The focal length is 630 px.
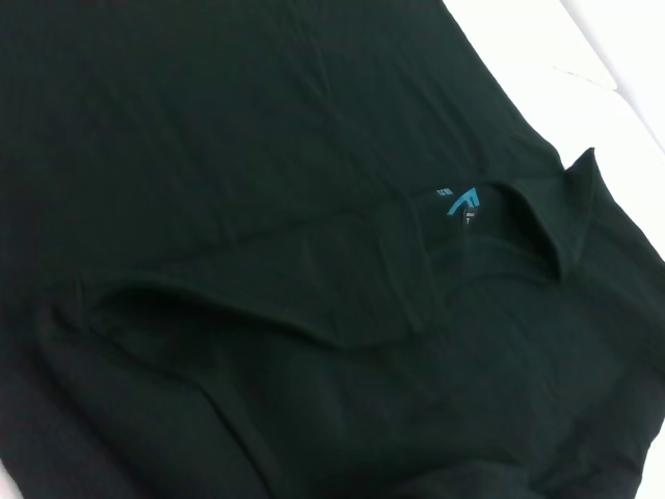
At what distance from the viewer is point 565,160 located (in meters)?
0.597

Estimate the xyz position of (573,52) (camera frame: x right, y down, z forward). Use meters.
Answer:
(0.326, -0.265, 0.841)

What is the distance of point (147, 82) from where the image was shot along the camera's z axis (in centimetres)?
29.0

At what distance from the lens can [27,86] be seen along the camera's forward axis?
0.250 meters

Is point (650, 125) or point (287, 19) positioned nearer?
point (287, 19)

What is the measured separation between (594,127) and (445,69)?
30.3cm

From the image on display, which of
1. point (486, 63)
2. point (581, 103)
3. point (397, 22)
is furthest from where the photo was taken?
point (581, 103)

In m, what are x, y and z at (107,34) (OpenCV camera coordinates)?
(-0.098, -0.099, 0.289)

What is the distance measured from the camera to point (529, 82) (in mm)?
657

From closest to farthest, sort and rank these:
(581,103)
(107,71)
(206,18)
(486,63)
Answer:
(107,71) → (206,18) → (486,63) → (581,103)

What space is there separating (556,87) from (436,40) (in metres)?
0.248

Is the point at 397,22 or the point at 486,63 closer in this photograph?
the point at 397,22

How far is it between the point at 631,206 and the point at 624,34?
1.225ft

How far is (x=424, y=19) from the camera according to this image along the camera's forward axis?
0.539 metres

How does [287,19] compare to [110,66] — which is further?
[287,19]

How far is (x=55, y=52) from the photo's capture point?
0.266 metres

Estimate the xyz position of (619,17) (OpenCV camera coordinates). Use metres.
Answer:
(0.413, -0.332, 0.897)

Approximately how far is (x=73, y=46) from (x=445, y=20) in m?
0.386

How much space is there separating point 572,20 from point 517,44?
0.296 meters

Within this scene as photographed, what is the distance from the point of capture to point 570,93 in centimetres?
74.1

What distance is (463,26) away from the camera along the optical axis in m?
0.611

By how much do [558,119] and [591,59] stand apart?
0.300 metres

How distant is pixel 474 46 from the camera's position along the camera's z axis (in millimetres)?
599
